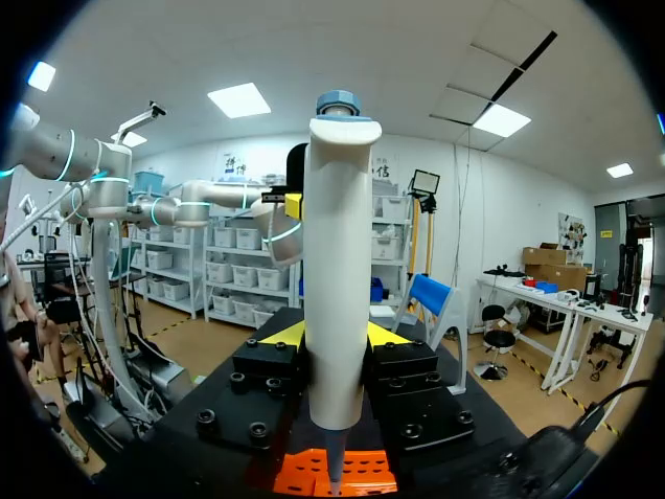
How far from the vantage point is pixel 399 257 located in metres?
2.554

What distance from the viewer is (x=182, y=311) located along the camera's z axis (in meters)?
2.541

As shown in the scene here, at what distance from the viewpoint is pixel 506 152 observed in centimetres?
234.3

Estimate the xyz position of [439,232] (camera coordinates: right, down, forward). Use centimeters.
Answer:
(138.8, -21.1, 262.1)

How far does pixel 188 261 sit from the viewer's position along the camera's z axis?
9.577ft

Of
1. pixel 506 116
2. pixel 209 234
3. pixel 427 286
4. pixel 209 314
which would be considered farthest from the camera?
pixel 209 234

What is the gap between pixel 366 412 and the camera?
14.67 inches

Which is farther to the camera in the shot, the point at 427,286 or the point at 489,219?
the point at 489,219

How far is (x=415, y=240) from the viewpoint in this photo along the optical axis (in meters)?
2.039

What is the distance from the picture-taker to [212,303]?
2.628 meters

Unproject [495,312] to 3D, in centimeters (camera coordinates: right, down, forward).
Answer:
(150.2, 59.7, 158.0)

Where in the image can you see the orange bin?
(302, 473)

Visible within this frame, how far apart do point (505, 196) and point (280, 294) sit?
11.263 feet

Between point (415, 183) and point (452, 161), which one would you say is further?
point (452, 161)

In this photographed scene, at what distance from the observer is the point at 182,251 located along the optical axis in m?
2.933

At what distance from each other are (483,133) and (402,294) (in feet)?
7.791

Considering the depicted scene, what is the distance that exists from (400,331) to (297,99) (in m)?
2.400

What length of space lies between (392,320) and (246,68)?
2.285 metres

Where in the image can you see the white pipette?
[335,282]
